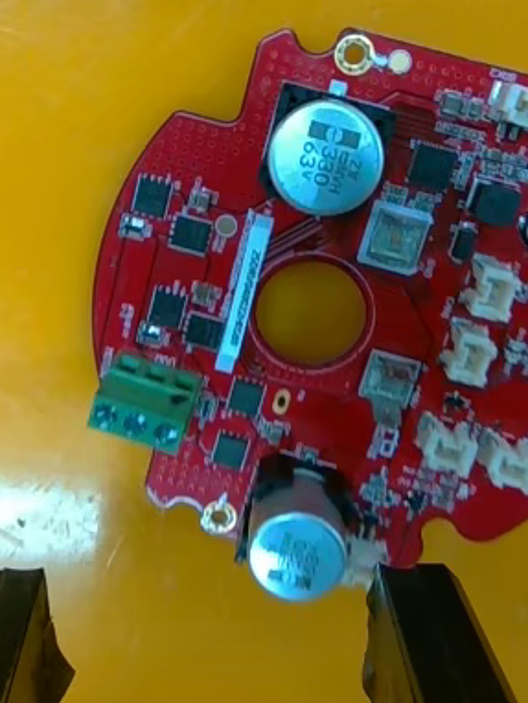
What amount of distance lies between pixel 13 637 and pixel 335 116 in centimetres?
7.9

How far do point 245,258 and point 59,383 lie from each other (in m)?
0.041

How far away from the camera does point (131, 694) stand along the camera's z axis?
16.0 centimetres

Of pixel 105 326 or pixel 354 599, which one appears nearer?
pixel 105 326

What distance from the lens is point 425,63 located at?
0.351 ft

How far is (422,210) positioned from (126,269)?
4.9 cm

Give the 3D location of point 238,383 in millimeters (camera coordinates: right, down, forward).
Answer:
(-5, 5, 126)

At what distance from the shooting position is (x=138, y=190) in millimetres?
115

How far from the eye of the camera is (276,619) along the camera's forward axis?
15.6 centimetres

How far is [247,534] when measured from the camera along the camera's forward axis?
13.3cm

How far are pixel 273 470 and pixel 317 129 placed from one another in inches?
2.32

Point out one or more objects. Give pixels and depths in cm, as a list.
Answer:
- round red circuit board (363, 313): 12.5 cm

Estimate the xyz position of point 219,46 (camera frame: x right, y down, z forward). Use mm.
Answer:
(-7, -48, 109)

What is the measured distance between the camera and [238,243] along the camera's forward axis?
0.118m

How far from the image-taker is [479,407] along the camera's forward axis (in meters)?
0.126

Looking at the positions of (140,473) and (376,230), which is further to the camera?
(140,473)

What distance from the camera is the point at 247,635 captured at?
0.516 feet

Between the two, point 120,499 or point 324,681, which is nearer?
point 120,499
